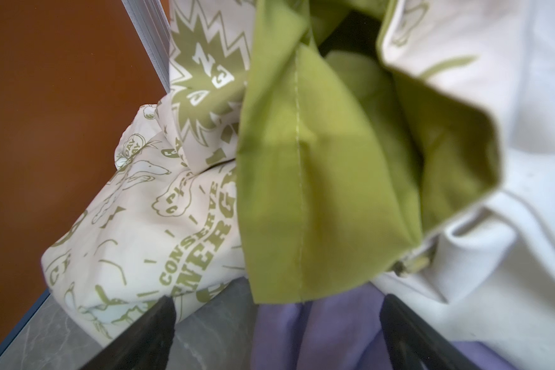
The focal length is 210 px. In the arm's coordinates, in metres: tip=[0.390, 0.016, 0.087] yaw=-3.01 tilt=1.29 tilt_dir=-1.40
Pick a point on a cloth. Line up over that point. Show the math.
Cloth: pixel (321, 338)
Where the gripper would land: (290, 341)
Offset right in the picture: about 0.019 m
Offset up in the picture: about -0.002 m
Picture right, in the arm's axes = (cos(yaw), sin(yaw)) = (cos(-3.01), sin(-3.01)) = (-0.991, -0.131)
Picture up, in the arm's axes = (-sin(yaw), cos(yaw)) = (0.131, -0.991)
Move = offset right * picture right + offset up * picture up = 0.019 * (-0.991, -0.131) + (-0.002) * (0.131, -0.991) = (-0.019, -0.001) m
Target = tip + move = (0.390, 0.016) + (-0.019, -0.001) = (0.371, 0.015) m
Distance to move = sqrt((-0.019)^2 + (-0.001)^2) = 0.019 m
Lined up before the move (within 0.02 m)? 0.019 < 0.02, so yes
